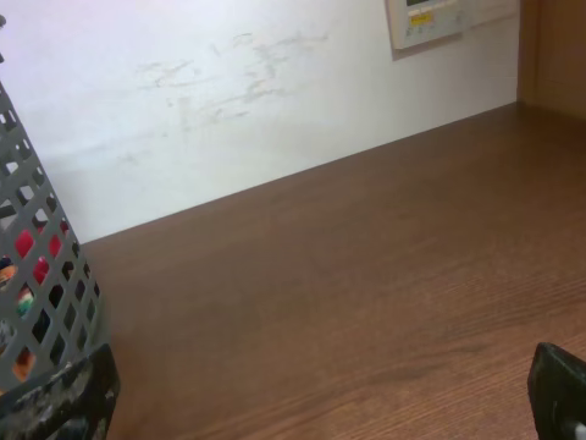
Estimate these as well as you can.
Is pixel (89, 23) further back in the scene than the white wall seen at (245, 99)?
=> no
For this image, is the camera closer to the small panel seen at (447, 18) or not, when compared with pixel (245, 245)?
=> no
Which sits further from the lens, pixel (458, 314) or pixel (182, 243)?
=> I think pixel (182, 243).
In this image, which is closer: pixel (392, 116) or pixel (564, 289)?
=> Pixel (564, 289) sits closer.
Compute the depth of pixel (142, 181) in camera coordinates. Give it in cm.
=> Depth: 59.4 centimetres.
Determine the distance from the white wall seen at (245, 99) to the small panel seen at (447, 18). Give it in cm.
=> Best guess: 33.2 centimetres.
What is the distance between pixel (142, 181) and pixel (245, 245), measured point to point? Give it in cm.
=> Somewhere around 21.1 centimetres.
